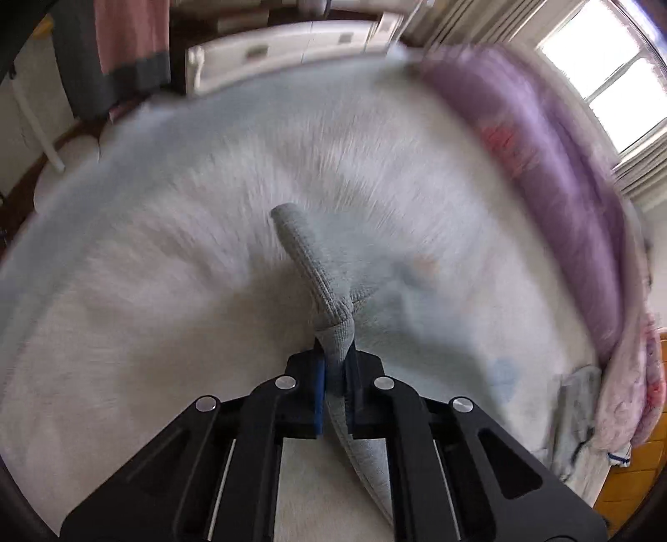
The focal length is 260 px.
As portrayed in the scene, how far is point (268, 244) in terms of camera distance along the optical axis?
0.159 metres

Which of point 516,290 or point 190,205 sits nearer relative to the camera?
point 190,205

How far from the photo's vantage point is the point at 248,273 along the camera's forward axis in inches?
5.91

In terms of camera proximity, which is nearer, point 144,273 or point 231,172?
point 144,273

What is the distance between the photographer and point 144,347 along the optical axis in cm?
12.0

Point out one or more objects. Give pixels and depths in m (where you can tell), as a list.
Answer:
- purple quilt (562, 175)
- wooden headboard (638, 471)
- white fleecy bed cover (146, 333): 0.122 m

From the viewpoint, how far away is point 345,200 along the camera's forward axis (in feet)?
0.629

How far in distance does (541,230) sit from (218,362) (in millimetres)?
505

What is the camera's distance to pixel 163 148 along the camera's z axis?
156mm

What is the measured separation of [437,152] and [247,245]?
0.249 metres

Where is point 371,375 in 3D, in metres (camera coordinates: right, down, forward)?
(0.014, 0.037, 0.083)

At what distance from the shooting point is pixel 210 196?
0.154 metres

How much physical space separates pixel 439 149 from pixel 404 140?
5.9 centimetres

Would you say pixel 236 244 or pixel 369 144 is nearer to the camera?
pixel 236 244

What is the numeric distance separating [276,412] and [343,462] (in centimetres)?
11.8

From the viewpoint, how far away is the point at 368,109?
0.245m

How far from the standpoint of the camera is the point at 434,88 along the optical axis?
1.108ft

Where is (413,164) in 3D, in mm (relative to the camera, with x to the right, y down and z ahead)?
(85, -110, 241)
